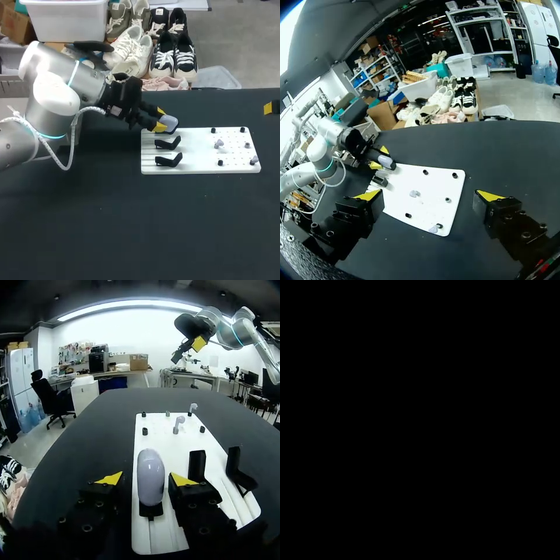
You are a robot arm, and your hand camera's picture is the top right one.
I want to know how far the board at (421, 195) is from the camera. 27.6 centimeters
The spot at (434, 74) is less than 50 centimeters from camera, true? no
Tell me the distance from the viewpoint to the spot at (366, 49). 277.1 centimeters
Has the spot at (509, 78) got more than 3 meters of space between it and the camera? no
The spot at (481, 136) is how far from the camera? 32.5 centimeters
